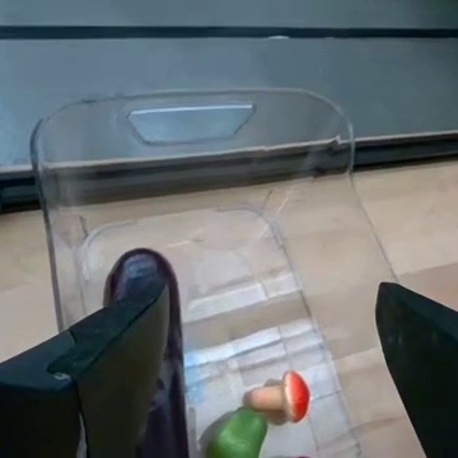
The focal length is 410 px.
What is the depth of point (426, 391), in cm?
8.2
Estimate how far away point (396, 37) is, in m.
1.977
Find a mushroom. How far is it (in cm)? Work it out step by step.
Location: (283, 398)
Edges: (274, 411), (288, 371)
Apparent size = √((288 − 274)² + (411 − 371)²) = 42 px
True size ≈ 2.5 cm
Depth = focal length × true size ÷ apparent size = 410 × 2.5 ÷ 42 = 24.4 cm
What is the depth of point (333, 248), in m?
0.330
